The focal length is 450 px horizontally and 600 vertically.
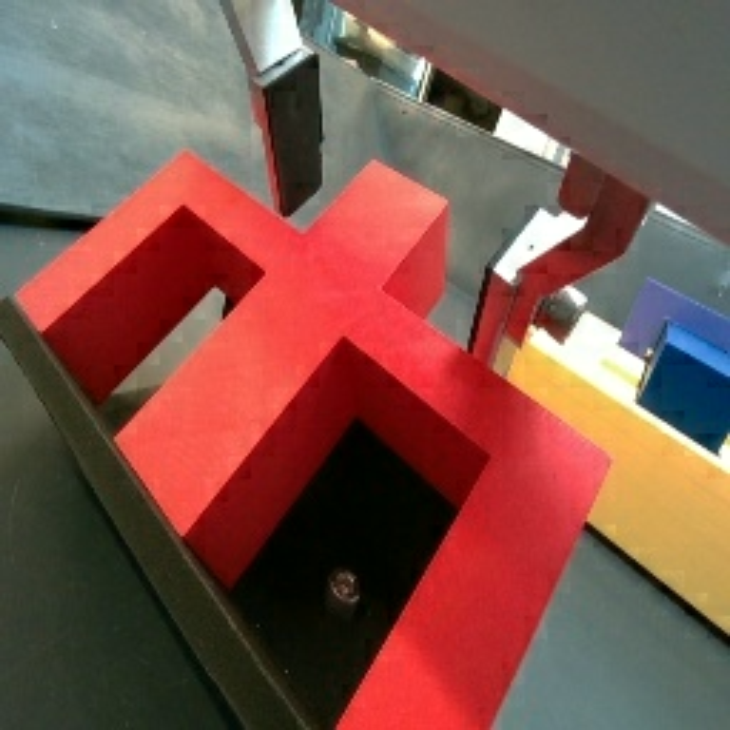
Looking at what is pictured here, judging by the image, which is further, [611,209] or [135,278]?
[135,278]

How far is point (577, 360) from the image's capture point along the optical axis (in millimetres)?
250

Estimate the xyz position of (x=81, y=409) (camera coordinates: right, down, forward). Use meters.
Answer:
(-0.062, 0.008, 0.099)

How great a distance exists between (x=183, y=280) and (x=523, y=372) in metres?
0.176

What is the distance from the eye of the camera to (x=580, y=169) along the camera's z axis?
9.2 centimetres

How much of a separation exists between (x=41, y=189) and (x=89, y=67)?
0.280 ft

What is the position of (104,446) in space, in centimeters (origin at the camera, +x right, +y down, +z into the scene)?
(-5.4, 1.3, 9.4)

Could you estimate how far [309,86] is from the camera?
14.6 cm

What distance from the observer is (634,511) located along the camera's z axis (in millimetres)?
218

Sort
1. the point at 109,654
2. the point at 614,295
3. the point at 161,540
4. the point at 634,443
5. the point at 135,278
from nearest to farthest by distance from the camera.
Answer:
the point at 161,540 < the point at 109,654 < the point at 135,278 < the point at 634,443 < the point at 614,295

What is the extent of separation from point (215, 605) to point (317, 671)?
0.048 meters

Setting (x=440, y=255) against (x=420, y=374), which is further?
(x=440, y=255)

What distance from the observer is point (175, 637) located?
0.112 m

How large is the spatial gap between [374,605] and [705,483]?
168mm

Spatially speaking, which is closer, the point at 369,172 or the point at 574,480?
the point at 574,480

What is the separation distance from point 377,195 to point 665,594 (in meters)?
0.204

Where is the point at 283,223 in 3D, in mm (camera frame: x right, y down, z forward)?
(-23, -33, 140)

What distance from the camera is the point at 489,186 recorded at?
541 mm

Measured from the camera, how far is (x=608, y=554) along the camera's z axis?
223 mm

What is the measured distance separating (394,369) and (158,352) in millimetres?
141

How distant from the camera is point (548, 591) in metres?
0.081

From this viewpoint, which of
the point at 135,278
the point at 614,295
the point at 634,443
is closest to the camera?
the point at 135,278

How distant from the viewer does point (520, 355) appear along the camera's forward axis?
0.797 ft
